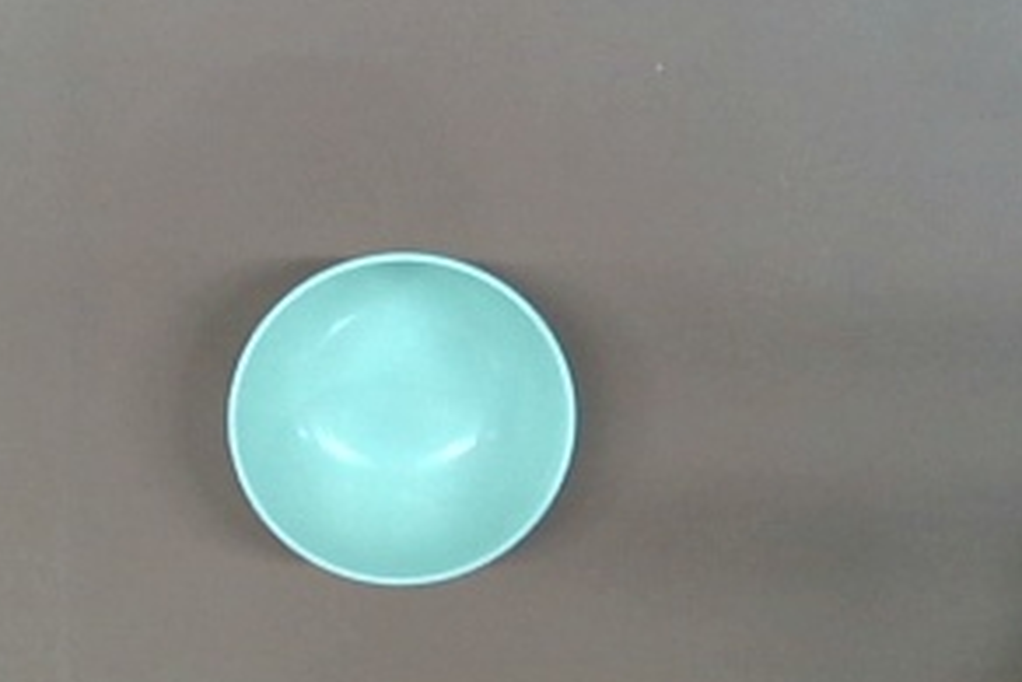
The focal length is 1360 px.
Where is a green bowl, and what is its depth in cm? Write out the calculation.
Location: (400, 403)
Endpoints: (229, 417), (575, 417)
Size in pixels = 575 - 229 = 346 px
Physical size ≈ 13.7 cm
Depth = focal length · physical size / size in pixels = 1360 · 13.7 / 346 = 53.8 cm
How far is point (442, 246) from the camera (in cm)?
56.8
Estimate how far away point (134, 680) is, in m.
0.611
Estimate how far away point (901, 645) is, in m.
0.605
